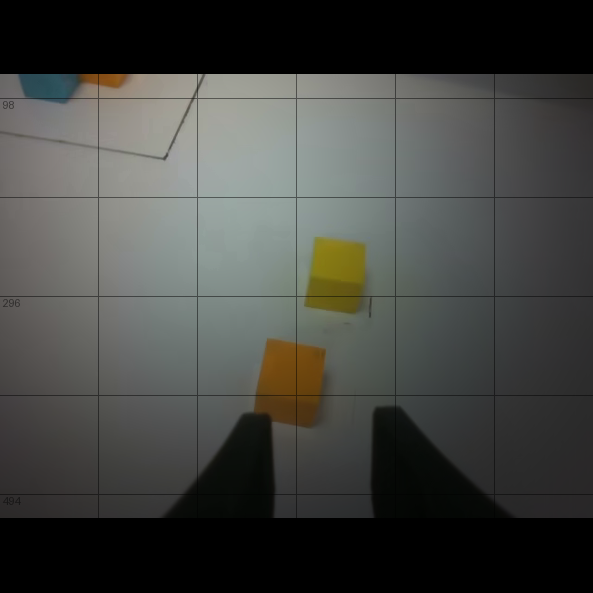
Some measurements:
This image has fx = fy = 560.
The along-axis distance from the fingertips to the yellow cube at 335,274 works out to 0.28 m.
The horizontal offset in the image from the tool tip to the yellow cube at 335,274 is 0.03 m right.
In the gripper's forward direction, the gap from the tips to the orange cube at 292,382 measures 0.21 m.
